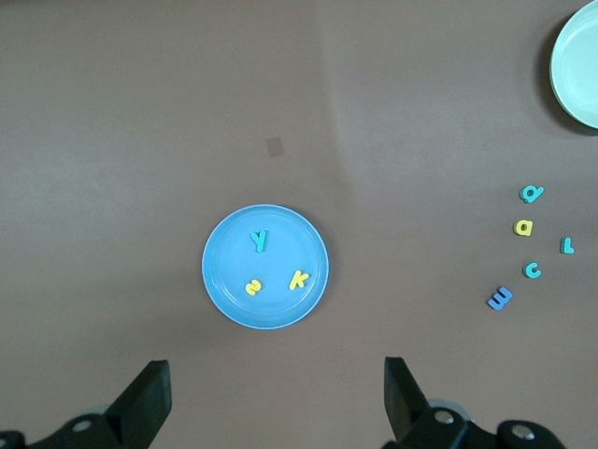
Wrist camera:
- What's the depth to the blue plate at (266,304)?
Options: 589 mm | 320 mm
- 589 mm
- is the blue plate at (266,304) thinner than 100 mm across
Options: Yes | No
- No
